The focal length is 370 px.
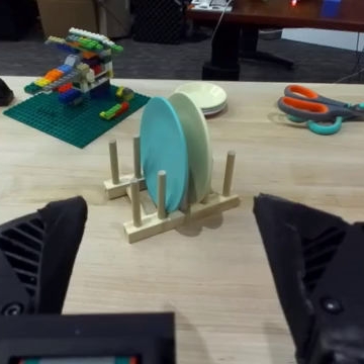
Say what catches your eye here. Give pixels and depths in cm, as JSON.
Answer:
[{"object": "cream plate", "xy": [194, 143], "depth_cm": 34.5}, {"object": "teal plate", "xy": [161, 152], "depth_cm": 36.3}]

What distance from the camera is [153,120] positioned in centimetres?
36.5

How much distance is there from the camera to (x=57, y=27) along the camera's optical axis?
120.76 inches

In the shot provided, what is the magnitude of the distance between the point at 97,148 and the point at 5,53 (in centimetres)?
297.6

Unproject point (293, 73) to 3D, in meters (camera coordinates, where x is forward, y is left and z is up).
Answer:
(2.595, -0.775, 0.758)

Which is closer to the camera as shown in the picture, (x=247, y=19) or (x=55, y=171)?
(x=55, y=171)

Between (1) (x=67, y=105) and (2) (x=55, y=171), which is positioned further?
(1) (x=67, y=105)

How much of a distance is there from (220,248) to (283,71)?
2.506 metres

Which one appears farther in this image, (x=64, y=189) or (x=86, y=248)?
(x=64, y=189)

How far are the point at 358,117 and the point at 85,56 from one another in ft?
1.323

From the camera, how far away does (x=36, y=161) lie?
46.0 cm

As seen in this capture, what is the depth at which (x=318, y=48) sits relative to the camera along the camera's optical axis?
2.972 meters

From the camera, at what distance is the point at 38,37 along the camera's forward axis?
323.0cm

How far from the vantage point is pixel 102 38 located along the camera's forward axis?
0.504 meters

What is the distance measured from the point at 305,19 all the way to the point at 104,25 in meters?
2.255

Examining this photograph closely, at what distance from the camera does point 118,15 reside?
3077 mm

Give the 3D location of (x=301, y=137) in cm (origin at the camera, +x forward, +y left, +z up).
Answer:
(51.5, -16.4, 6.1)

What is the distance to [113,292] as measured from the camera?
0.323 metres
